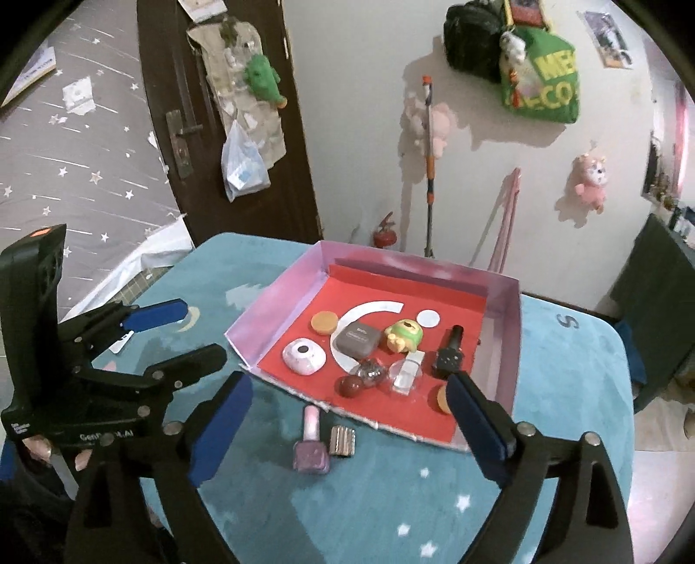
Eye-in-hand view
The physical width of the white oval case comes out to five centimetres.
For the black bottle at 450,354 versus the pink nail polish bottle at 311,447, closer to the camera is the pink nail polish bottle.
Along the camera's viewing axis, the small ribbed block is twenty-four centimetres out.
